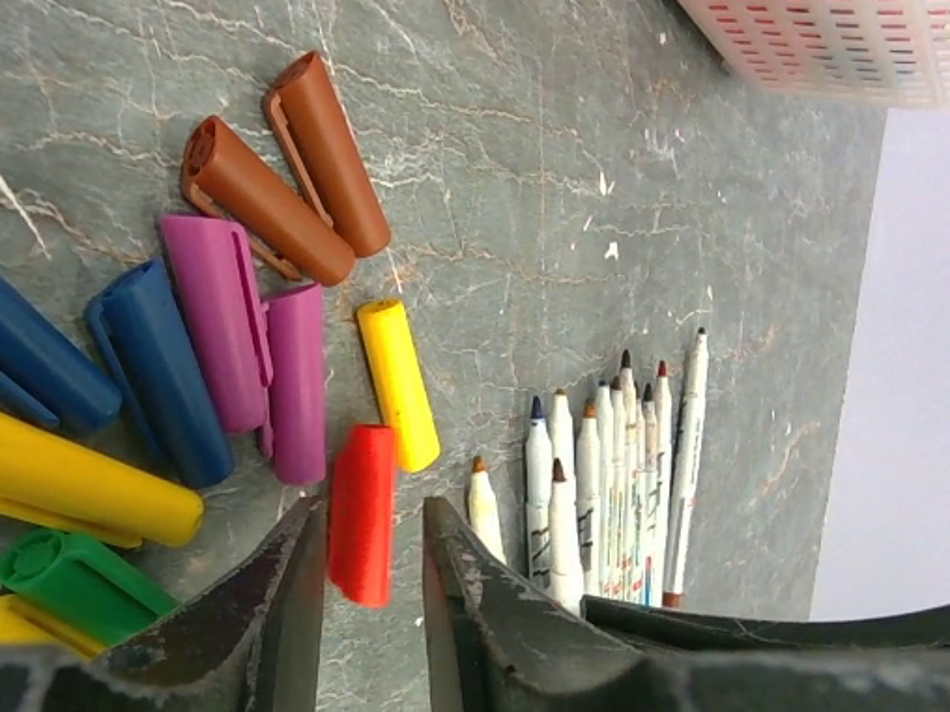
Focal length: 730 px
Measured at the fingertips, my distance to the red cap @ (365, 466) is 1.9 cm.
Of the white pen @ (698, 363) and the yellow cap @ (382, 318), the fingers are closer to the yellow cap.
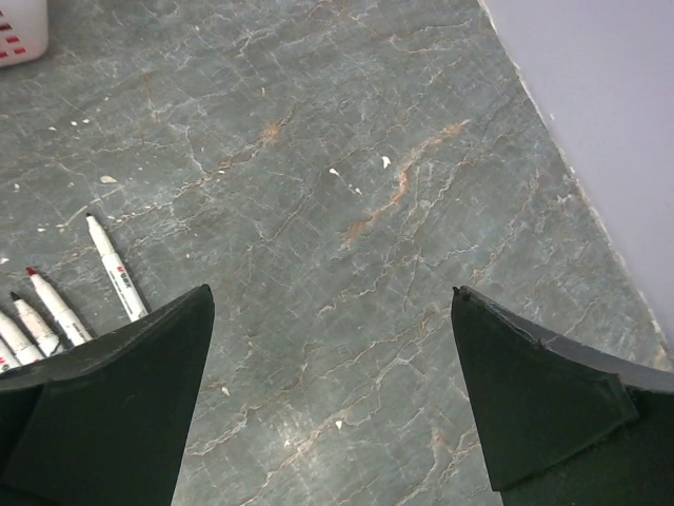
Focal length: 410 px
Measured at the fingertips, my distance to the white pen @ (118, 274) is 17.0 cm.
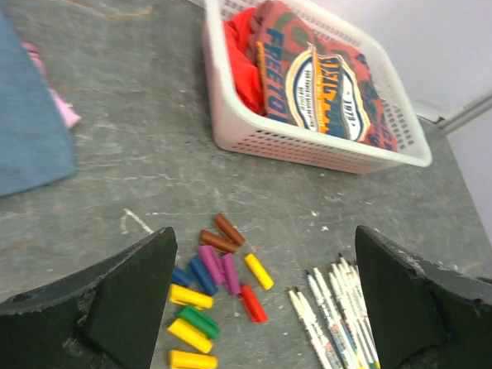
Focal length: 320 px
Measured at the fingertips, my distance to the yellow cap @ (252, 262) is 20.3 cm.
